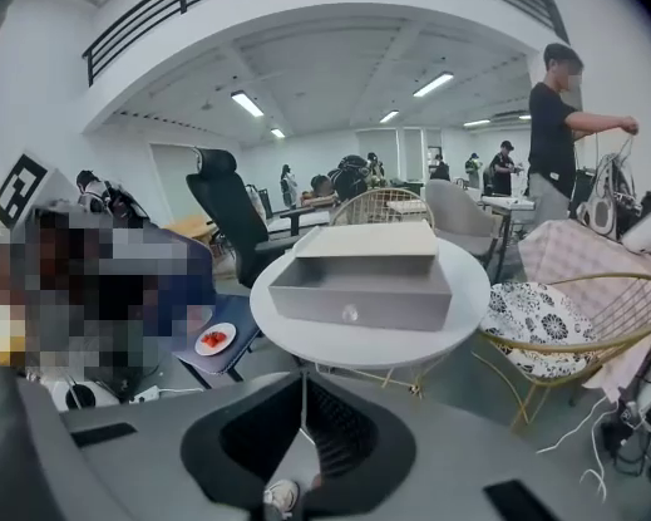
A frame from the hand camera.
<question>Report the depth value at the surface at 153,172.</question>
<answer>approx. 92.1 inches</answer>
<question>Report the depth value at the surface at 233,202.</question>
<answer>approx. 38.5 inches</answer>
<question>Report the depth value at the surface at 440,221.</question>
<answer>approx. 38.6 inches</answer>
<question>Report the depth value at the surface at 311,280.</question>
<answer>approx. 14.3 inches</answer>
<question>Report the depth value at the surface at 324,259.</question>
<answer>approx. 13.6 inches</answer>
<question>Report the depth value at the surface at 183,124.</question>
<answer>approx. 116.1 inches</answer>
